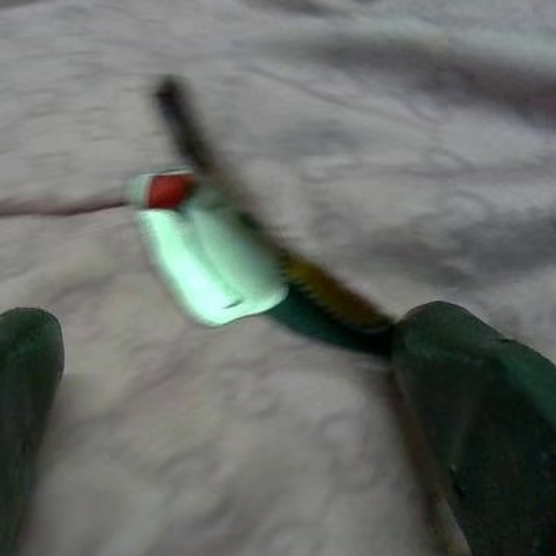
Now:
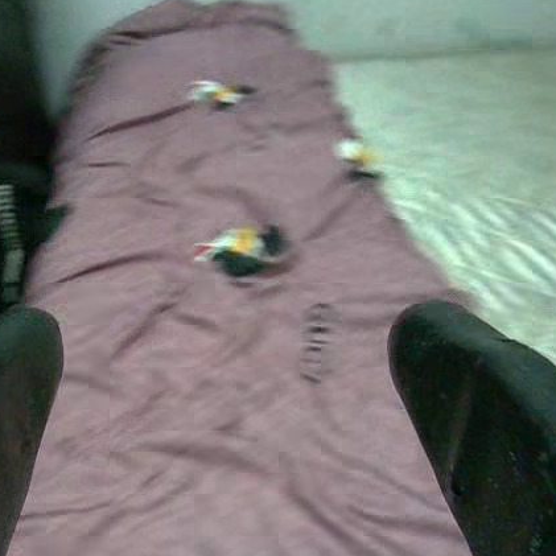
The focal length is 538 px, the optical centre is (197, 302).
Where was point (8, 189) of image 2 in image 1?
out of view
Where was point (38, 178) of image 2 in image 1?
out of view
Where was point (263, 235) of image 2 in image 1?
out of view
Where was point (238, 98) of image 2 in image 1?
out of view
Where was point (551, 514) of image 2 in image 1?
on the gripper
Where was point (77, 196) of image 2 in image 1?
out of view
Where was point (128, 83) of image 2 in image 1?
out of view
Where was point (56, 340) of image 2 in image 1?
on the gripper
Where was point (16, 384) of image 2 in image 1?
on the gripper
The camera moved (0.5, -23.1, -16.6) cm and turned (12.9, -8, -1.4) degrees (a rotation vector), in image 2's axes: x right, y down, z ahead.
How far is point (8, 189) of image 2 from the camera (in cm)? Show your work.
Match in image 1: out of view, so can't triangulate
Depth ≈ 96.1 cm
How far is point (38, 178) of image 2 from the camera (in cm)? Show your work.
Match in image 1: out of view, so can't triangulate
Depth ≈ 96.9 cm
